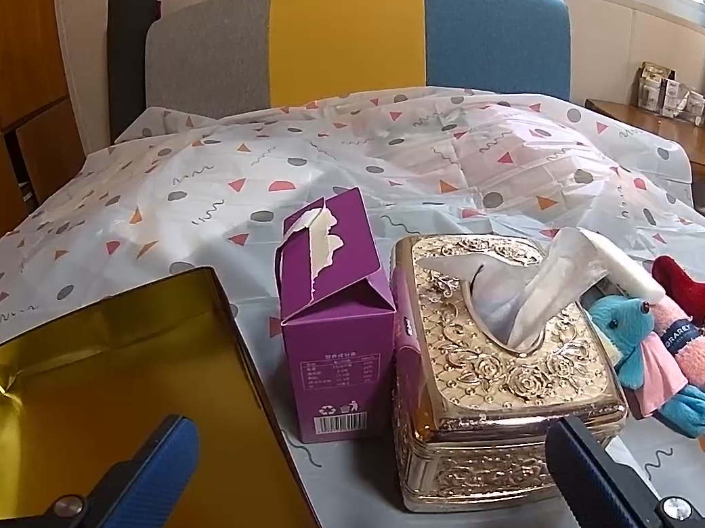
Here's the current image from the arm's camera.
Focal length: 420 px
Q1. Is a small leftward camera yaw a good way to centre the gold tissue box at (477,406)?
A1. no

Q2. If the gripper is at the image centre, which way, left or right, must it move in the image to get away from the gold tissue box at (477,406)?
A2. left

